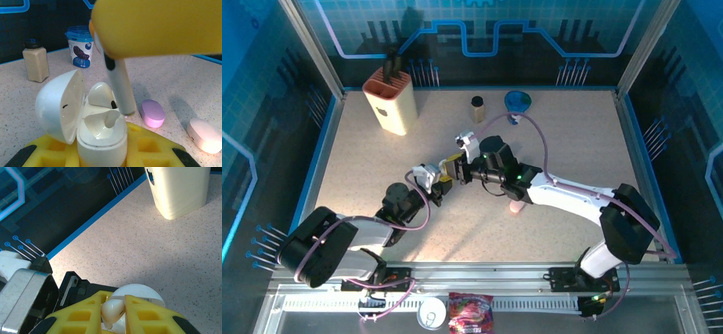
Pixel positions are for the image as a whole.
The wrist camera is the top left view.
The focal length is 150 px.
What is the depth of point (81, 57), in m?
0.449
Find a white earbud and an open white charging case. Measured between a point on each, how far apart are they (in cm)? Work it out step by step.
White earbud: pixel (120, 89), depth ≈ 4.7 cm
Open white charging case: pixel (94, 136), depth ≈ 6.0 cm
Offset in the image plane ≈ 2.2 cm
Depth offset = 6.0 - 4.7 = 1.3 cm
Distance = sqrt(offset in the image plane^2 + depth offset^2) = sqrt(2.2^2 + 1.3^2) = 2.6 cm
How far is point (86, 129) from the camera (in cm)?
6.2
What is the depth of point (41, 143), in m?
0.067
